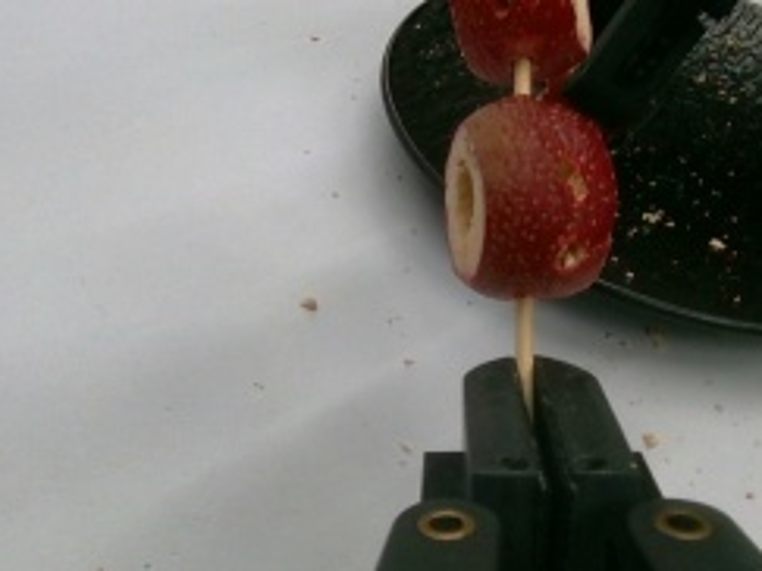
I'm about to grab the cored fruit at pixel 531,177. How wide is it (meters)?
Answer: 0.023 m.
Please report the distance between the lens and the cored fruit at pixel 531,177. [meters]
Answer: 0.080 m.
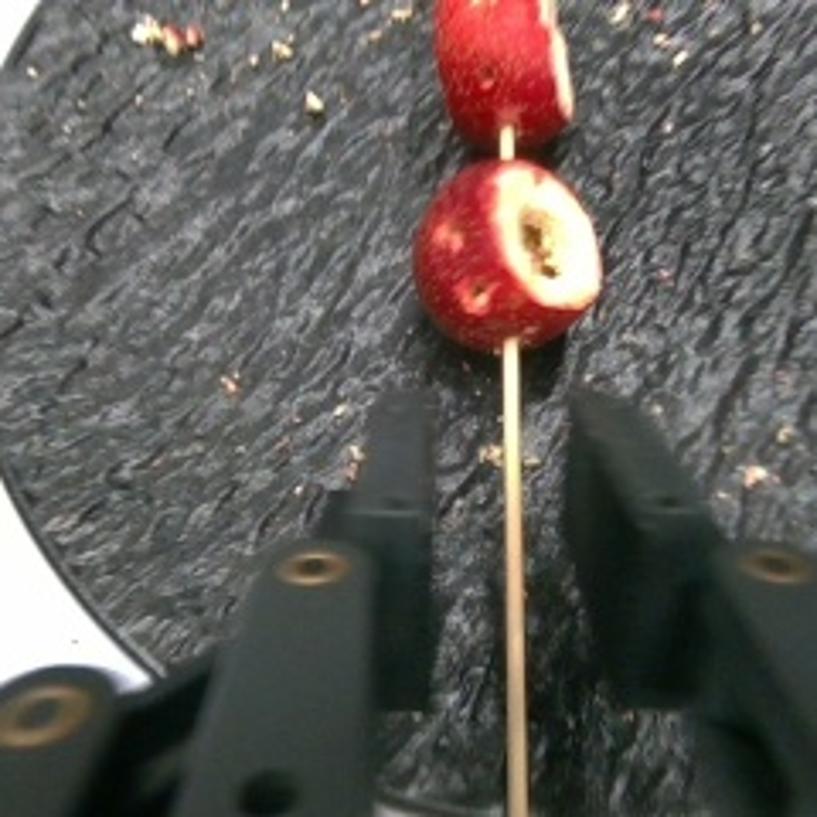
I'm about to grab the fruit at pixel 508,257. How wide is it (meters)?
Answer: 0.024 m.
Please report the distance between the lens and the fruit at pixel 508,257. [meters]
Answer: 0.092 m.
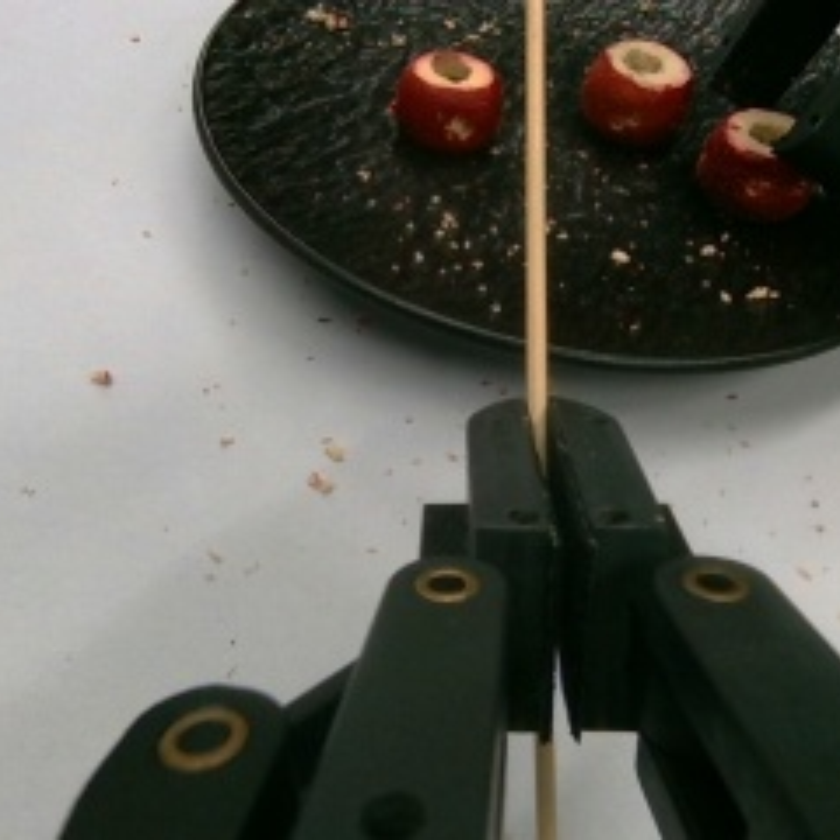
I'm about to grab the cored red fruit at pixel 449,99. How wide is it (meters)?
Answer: 0.027 m.
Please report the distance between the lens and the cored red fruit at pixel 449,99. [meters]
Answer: 0.199 m.
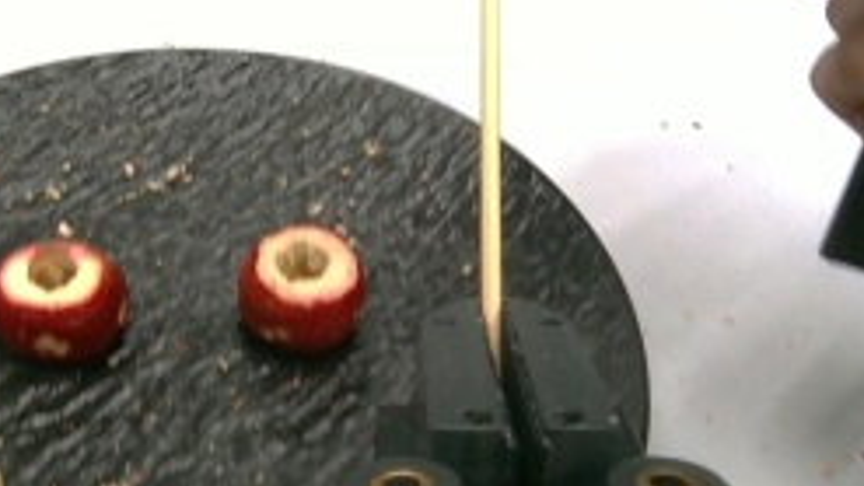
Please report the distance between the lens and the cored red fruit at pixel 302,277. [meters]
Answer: 0.189 m.
